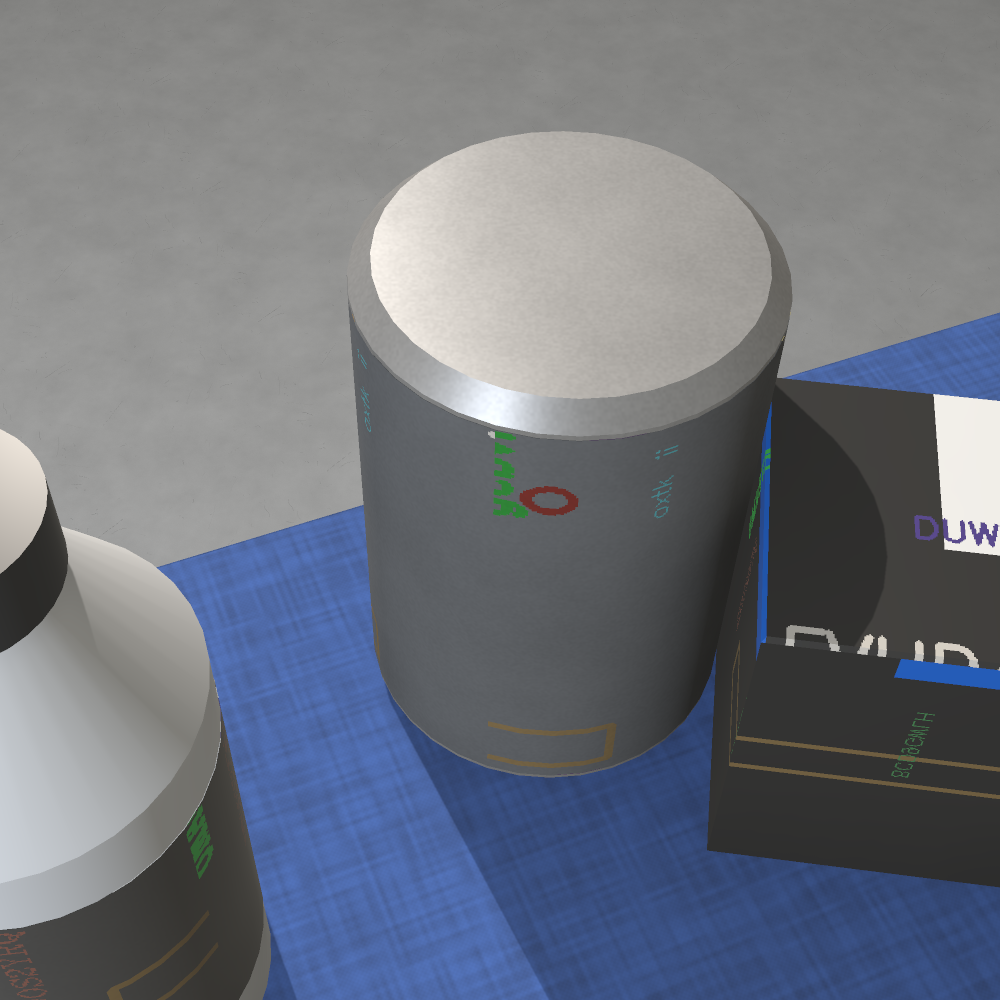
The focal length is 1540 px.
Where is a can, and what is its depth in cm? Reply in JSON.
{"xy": [558, 439], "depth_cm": 23.4}
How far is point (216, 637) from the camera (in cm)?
33.6
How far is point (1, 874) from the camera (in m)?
0.199
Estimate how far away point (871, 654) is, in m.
0.248
